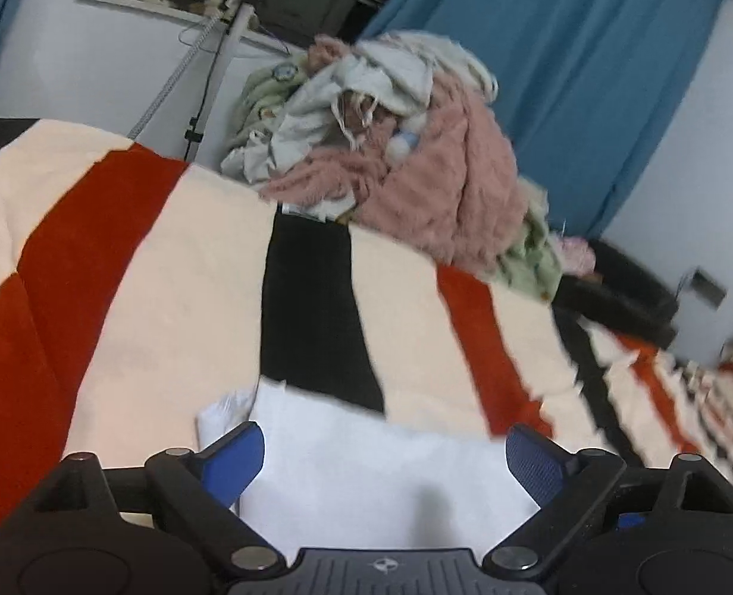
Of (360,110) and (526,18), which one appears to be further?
(526,18)

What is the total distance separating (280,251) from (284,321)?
109 mm

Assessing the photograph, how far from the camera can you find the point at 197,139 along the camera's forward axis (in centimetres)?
111.8

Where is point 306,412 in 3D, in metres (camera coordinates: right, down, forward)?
(-0.033, 0.062, 0.235)

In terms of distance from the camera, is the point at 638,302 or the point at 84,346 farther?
the point at 638,302

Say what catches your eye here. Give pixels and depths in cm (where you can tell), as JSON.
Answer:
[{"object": "striped blanket", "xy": [156, 277], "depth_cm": 29.7}, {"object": "white garment", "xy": [370, 462]}, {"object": "white tripod stand", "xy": [228, 46], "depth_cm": 102.8}]

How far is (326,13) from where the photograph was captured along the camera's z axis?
1386 millimetres

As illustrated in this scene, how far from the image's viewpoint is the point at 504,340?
0.495m

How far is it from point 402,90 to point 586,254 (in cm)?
97.0

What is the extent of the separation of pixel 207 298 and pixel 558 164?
1.759 m

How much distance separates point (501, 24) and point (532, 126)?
0.426 metres

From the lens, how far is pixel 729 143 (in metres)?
1.319

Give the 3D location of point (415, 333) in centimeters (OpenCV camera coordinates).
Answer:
(4.5, 3.4, 41.1)

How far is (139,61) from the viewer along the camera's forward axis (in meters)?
1.217

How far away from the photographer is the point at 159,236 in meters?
0.337

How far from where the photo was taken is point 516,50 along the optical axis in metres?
1.436

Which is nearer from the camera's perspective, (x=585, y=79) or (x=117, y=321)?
(x=117, y=321)

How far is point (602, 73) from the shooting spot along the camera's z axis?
150.4cm
